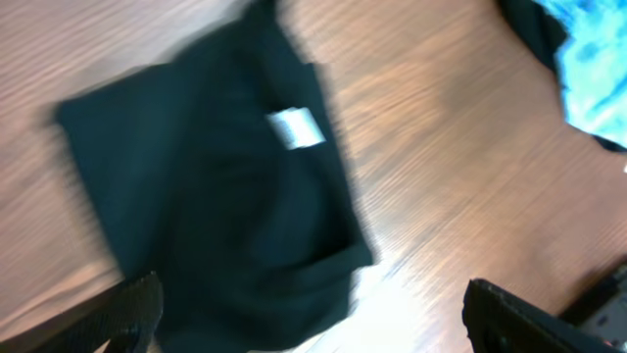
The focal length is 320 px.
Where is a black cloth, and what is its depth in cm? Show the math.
Position in the image: (222, 207)
Edges: (116, 256), (335, 142)
Apparent size = sqrt((335 - 116)^2 + (256 - 142)^2) = 247 px
True size ≈ 20.6 cm
Distance = focal length * true size / apparent size = 320 * 20.6 / 247 = 26.7 cm
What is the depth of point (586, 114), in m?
0.341
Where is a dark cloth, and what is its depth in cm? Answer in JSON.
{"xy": [536, 27], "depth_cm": 31.0}
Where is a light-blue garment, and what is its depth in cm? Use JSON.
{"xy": [591, 55], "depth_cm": 32.3}
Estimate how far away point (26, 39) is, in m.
0.222
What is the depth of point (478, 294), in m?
0.088
